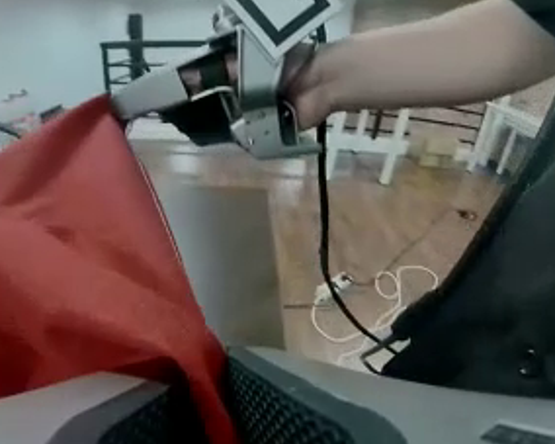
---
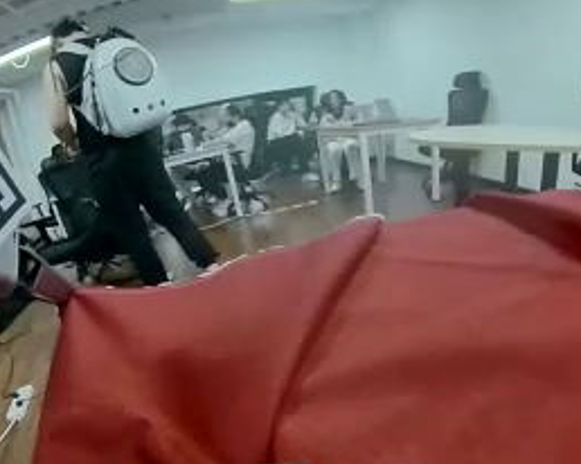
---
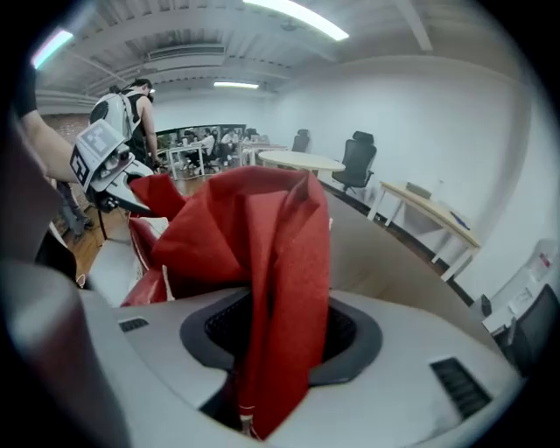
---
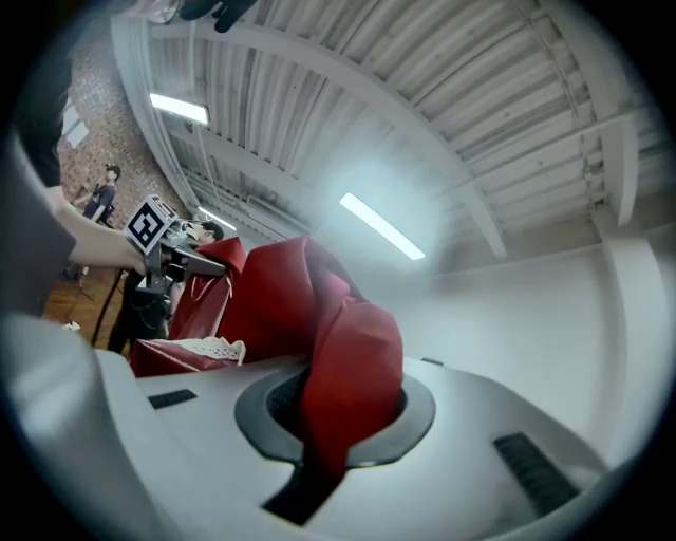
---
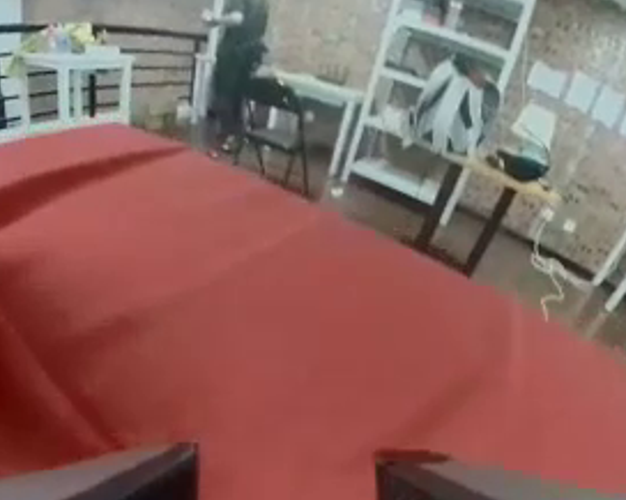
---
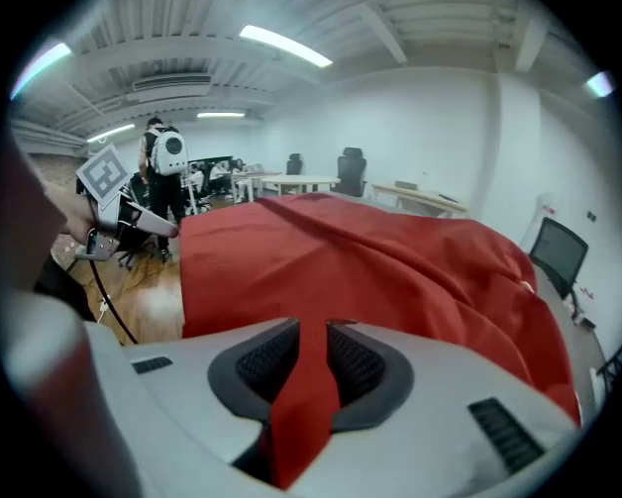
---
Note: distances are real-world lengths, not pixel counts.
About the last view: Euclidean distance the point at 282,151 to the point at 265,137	1.1m
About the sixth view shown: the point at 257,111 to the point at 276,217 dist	5.9m
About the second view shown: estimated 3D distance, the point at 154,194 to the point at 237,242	1.2m
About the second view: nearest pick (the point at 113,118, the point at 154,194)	the point at 113,118
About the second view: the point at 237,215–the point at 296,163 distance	1.8m
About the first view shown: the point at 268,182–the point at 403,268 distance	1.2m
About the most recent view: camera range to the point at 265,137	4.0m
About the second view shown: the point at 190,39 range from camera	4.5m
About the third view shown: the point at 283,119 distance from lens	3.6m
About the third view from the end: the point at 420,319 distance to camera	2.4m
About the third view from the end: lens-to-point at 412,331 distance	2.4m
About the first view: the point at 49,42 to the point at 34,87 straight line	0.7m
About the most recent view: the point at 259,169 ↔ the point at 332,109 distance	1.9m
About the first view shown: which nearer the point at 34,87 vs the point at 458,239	the point at 458,239
